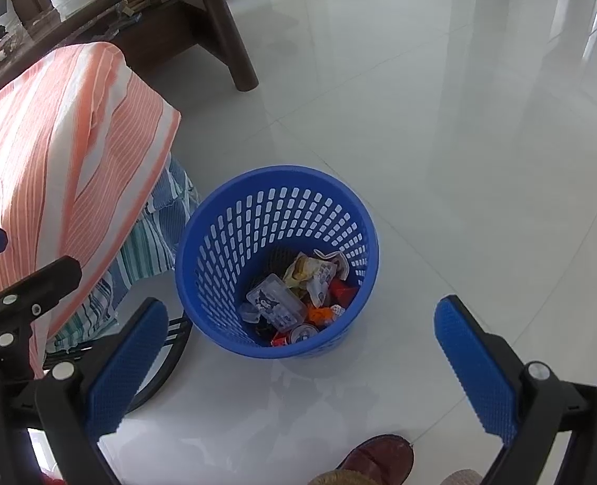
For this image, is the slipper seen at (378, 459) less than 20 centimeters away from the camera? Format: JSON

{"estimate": false}

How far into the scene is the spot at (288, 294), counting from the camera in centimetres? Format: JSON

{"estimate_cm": 46.0}

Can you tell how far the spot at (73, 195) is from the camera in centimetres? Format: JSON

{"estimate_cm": 25.9}

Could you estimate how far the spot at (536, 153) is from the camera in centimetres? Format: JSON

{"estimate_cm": 62.5}

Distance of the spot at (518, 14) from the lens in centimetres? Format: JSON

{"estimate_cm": 100.1}

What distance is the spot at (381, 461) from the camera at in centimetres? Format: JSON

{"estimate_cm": 39.3}

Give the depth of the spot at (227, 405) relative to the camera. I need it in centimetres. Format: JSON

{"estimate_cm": 48.9}

